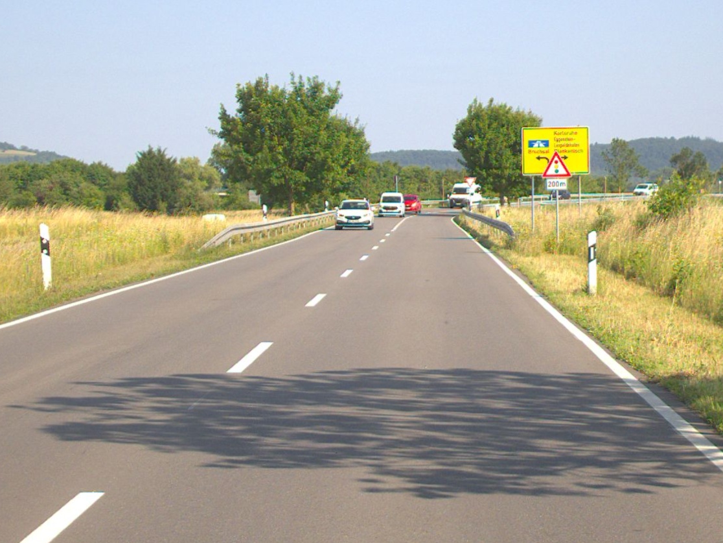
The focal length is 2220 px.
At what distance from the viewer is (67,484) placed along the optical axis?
1205 cm

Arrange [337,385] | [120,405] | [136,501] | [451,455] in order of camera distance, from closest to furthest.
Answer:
[136,501]
[451,455]
[120,405]
[337,385]

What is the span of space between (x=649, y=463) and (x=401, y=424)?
8.57 feet

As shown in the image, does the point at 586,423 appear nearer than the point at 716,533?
No

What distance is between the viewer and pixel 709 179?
51843 millimetres

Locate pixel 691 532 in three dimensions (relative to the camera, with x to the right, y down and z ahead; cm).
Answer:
(152, 119, 1022)

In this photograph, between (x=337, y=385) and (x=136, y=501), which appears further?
(x=337, y=385)

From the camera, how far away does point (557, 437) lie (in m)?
14.3

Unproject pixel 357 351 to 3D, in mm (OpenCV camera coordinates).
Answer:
(-34, 788, 22132)

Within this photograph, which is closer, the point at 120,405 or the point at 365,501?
the point at 365,501

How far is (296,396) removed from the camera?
17.2m

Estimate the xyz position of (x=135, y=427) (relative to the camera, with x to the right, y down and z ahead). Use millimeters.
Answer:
(-1508, 1037, 14936)

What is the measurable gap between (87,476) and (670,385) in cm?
698

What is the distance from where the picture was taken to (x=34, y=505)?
1115 cm

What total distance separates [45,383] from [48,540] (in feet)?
28.0

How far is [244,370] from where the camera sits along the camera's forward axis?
1946 cm

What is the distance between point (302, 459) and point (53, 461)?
1.45 m

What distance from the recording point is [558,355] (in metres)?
21.6

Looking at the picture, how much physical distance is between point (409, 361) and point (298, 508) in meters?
9.68

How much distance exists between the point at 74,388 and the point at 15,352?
4.24 metres

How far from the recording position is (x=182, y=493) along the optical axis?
38.0ft

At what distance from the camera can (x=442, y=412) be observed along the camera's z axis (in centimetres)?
1597

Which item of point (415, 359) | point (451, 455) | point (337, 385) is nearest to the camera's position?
point (451, 455)
